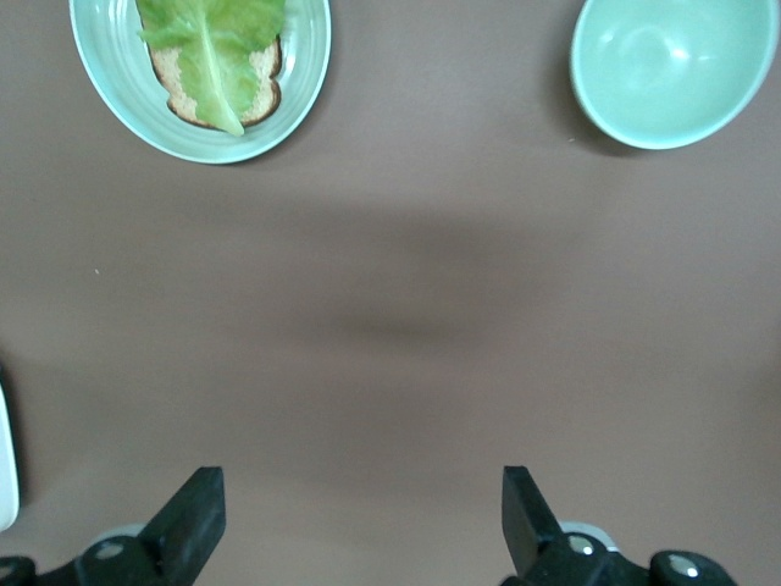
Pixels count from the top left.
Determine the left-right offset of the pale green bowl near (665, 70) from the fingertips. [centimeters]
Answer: 21.6 cm to the right or so.
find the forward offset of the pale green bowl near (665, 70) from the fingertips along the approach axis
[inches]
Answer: Roughly 8.3 in.
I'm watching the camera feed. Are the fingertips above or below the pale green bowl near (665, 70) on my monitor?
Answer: The fingertips appear below the pale green bowl near (665, 70) in the image.
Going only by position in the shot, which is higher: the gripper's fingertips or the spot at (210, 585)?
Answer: In the shot, the gripper's fingertips appear higher than the spot at (210, 585).
